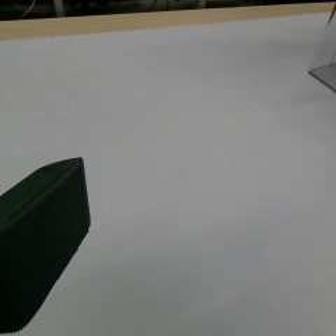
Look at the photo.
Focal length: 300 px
What's the depth to the surface at (133,290)? (in cm) Round it.
Answer:
17
What's the depth to the surface at (182,205)? (in cm) Round it.
Answer:
21
What's the depth to the surface at (115,54)? (in cm) Round it.
Answer:
34
What's the depth to the surface at (261,310)? (in cm) Round it.
Answer:
16
What's the depth to the surface at (105,294)? (in cm) Round it.
Answer:
17
What's the depth to the surface at (310,184)? (in cm) Round it.
Answer:
22
